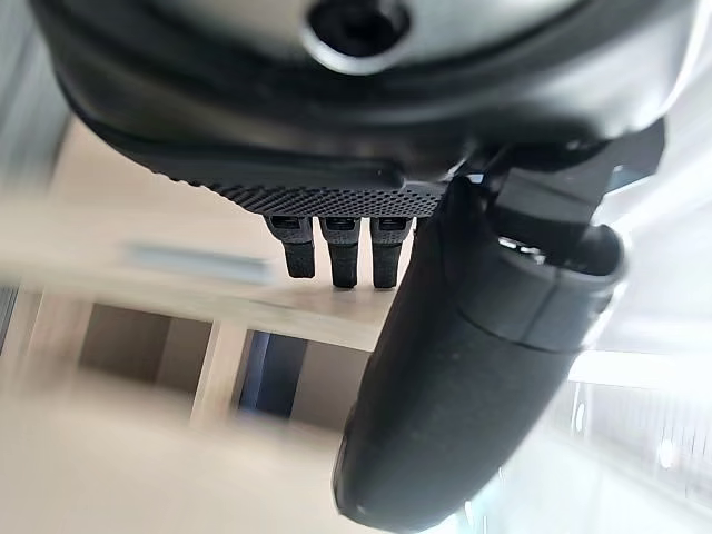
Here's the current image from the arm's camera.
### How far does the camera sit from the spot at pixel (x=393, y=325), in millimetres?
67 millimetres, roughly.

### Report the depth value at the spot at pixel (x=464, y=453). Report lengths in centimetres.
About 6.5 centimetres.

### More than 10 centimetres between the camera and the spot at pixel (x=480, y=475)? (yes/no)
no

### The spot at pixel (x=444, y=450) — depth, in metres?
About 0.066 metres.

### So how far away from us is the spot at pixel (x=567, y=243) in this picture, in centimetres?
Estimated at 5.4 centimetres.

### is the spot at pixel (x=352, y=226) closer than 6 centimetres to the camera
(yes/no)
no

